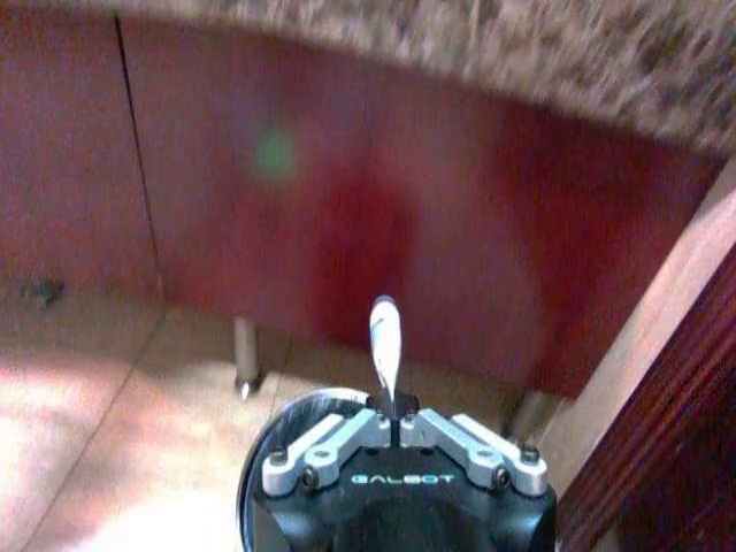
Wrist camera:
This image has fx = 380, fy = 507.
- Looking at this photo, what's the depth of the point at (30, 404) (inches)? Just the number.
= 26.8
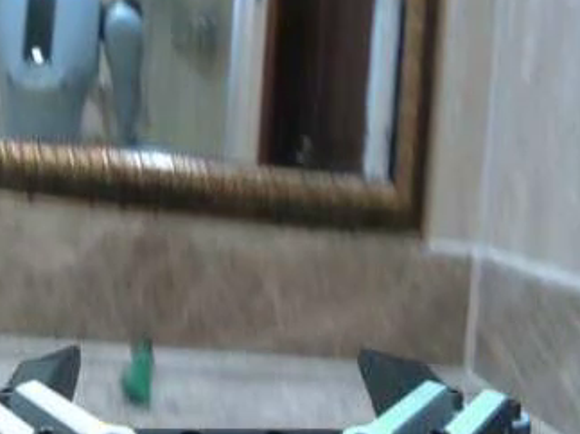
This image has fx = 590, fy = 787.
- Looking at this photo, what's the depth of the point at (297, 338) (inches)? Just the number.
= 29.4
